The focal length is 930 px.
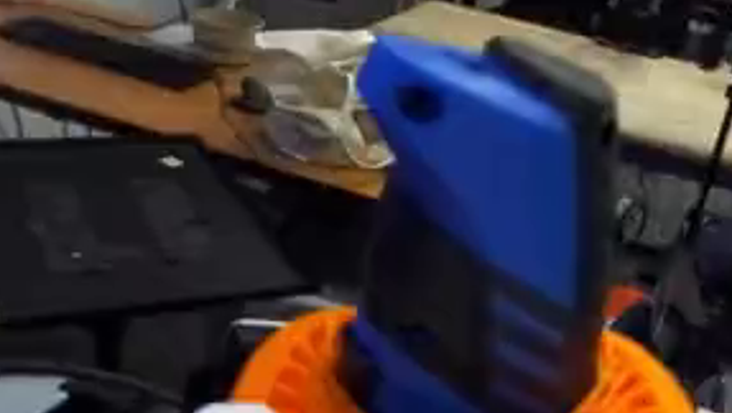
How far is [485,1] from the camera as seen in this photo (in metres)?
3.84

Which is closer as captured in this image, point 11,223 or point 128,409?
point 128,409

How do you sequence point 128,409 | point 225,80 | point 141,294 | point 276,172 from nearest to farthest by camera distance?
point 128,409 → point 141,294 → point 276,172 → point 225,80

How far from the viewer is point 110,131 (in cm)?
150.1

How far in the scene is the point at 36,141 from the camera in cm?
107.3

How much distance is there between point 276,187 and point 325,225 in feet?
0.30

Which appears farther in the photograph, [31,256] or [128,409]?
[31,256]

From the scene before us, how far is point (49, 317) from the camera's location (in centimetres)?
77.3

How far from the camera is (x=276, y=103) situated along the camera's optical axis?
143.7cm

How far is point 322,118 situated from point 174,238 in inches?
20.27

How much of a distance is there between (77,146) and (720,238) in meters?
2.19

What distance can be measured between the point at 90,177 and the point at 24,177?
0.209 feet

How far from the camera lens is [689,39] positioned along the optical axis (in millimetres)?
2959

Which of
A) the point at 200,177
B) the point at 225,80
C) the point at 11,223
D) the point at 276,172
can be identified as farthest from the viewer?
the point at 225,80

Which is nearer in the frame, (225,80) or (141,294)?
(141,294)

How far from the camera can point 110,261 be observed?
86.4cm

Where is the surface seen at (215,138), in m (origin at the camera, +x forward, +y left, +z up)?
(1.467, 0.228, 0.103)

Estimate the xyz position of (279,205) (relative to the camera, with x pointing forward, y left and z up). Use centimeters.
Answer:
(143.0, 12.9, 0.1)

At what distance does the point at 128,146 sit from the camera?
3.609ft

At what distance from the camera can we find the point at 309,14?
2.69 metres

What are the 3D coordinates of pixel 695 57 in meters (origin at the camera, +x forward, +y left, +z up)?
(2.886, -1.036, 0.471)

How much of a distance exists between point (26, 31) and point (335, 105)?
2.275 ft

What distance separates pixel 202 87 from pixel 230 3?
0.39 metres
